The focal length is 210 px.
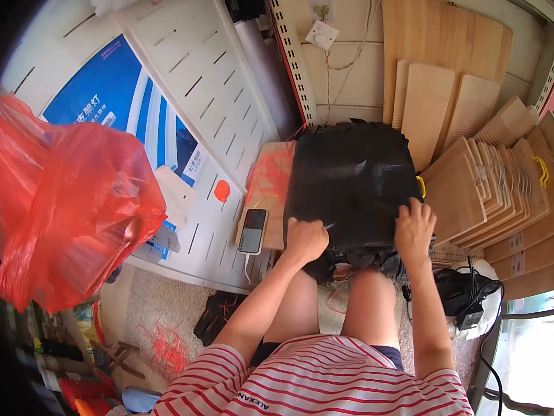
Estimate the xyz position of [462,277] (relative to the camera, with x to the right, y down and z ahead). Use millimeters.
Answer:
(591, 237, 468)

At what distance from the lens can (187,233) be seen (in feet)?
1.66

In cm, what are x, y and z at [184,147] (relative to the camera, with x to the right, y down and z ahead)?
(-22.6, -14.2, 46.5)

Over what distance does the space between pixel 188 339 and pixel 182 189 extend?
3.322ft

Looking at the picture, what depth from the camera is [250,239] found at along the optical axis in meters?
0.65

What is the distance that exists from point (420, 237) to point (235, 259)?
594 millimetres

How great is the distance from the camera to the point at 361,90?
680 mm

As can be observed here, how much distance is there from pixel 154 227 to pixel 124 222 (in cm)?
6.9

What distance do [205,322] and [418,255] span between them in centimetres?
103.5

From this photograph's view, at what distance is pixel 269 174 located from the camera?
2.475ft

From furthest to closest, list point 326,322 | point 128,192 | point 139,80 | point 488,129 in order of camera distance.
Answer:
point 326,322 → point 488,129 → point 139,80 → point 128,192

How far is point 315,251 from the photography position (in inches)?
16.57

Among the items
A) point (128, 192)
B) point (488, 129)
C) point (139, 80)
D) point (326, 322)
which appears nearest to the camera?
point (128, 192)

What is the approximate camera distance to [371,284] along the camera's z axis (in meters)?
0.48

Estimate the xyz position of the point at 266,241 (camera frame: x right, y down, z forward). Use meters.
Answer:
(-0.031, 0.100, 0.628)

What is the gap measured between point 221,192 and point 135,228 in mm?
343

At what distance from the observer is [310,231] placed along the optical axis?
44.2cm

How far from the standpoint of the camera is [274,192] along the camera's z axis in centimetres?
70.6

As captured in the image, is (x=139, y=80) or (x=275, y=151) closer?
(x=139, y=80)

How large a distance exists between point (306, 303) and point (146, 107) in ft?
1.89

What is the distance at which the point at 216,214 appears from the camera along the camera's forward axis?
0.63 metres

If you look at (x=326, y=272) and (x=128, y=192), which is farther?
(x=326, y=272)

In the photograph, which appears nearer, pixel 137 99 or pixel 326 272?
pixel 137 99
